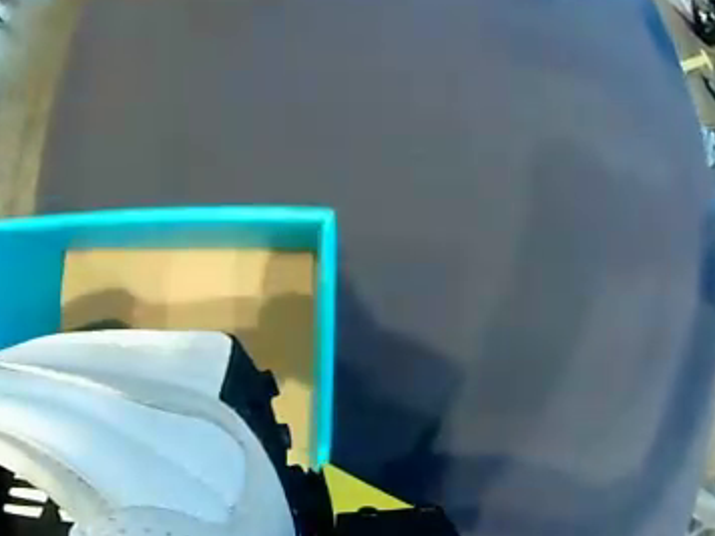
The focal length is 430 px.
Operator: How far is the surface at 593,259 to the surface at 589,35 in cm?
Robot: Roughly 35.3 centimetres in a straight line.
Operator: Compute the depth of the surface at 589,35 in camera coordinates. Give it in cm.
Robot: The camera is 50.9 centimetres from the surface at 589,35.
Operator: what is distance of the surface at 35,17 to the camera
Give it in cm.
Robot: Depth: 116.7 centimetres.
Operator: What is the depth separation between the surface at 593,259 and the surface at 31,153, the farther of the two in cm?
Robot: That's about 64.5 centimetres.
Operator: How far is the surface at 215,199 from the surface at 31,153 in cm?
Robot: Estimated: 123.2 centimetres.
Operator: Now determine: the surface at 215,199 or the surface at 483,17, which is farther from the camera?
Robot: The surface at 483,17 is farther.
